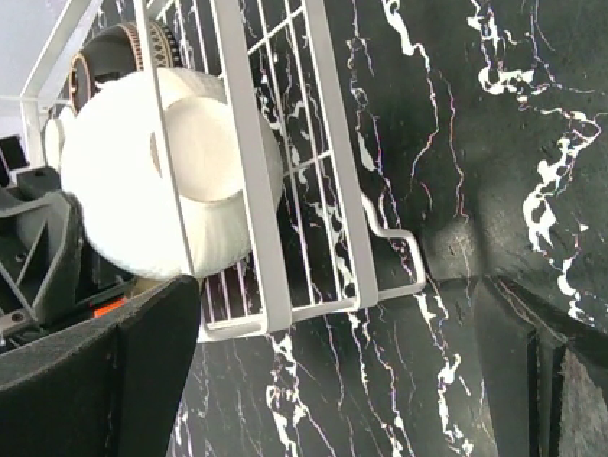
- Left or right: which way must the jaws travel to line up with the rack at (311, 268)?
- Left.
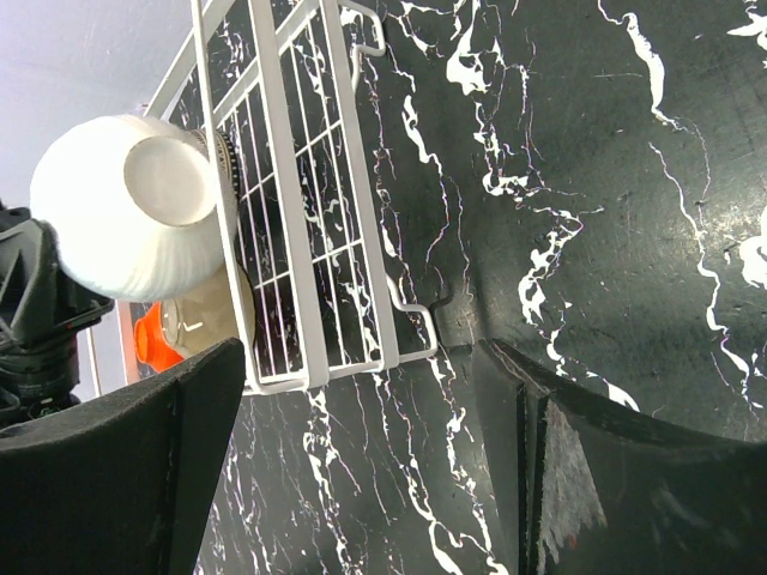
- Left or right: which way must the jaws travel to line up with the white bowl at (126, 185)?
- Left.
